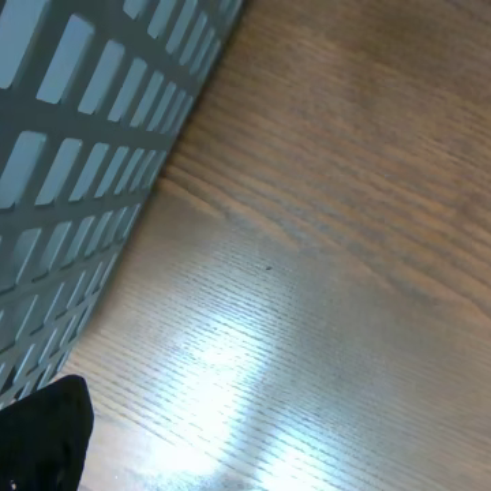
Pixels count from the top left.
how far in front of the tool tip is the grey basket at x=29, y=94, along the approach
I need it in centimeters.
The approach-axis offset between the TCP and the grey basket at x=29, y=94 is 6.2cm.
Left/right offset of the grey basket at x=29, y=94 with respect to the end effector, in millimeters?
Relative to the jaws, the side-to-side position of the grey basket at x=29, y=94 is 77mm to the left.
